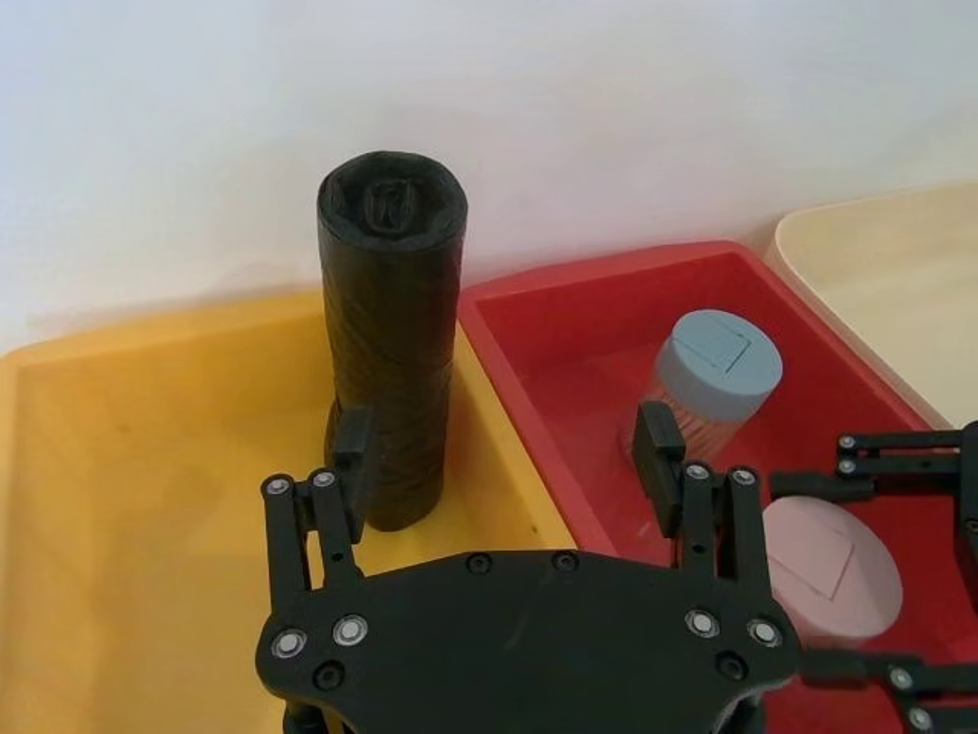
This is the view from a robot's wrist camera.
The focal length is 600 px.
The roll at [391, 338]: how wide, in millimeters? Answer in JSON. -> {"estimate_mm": 41}
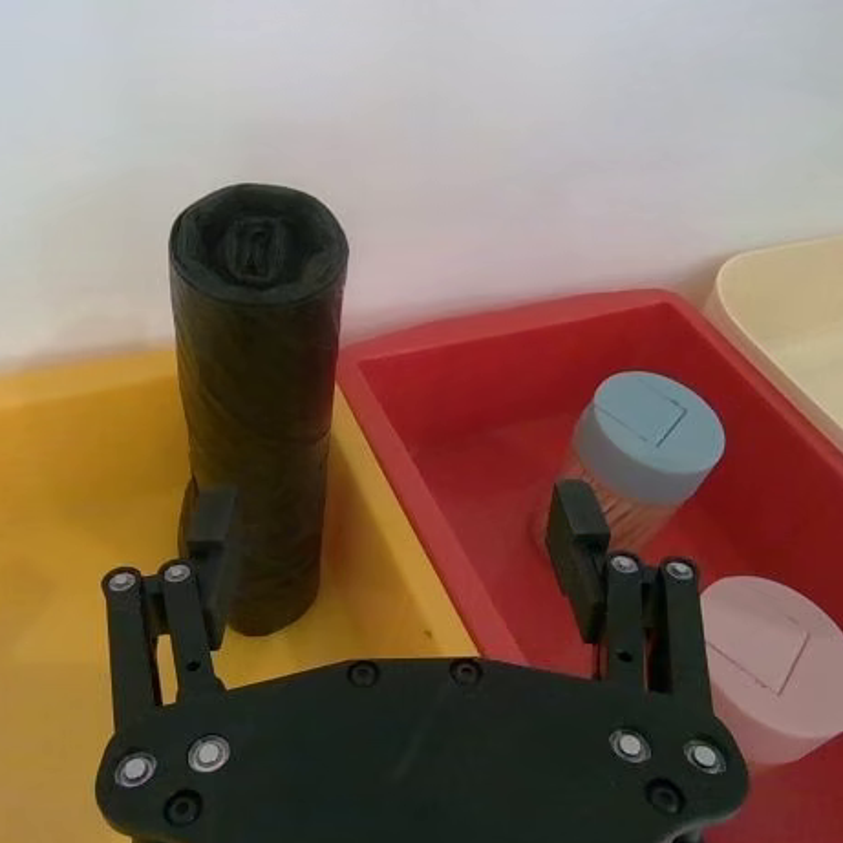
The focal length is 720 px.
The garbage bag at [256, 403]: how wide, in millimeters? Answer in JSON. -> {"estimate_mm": 42}
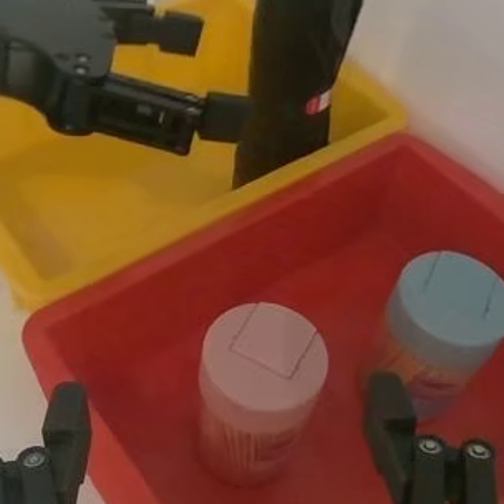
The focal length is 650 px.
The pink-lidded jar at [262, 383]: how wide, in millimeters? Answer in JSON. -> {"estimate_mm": 45}
